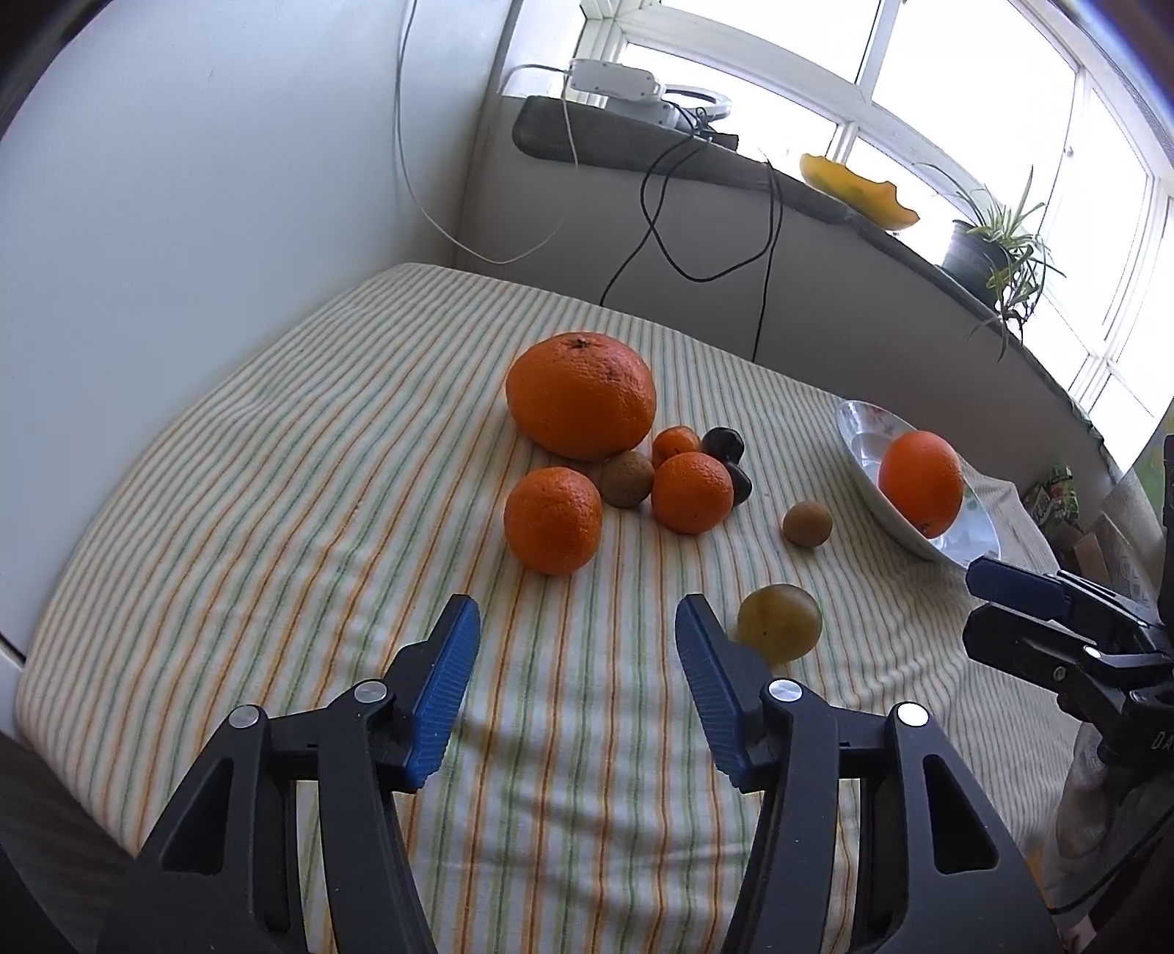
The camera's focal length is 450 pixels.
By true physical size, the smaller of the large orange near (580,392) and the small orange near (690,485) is the small orange.
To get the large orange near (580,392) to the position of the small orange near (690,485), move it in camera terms 2 inches to the right, 2 inches down and 0 inches back.
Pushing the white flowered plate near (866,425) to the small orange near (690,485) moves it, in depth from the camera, closer
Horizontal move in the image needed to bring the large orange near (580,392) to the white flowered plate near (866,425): right.
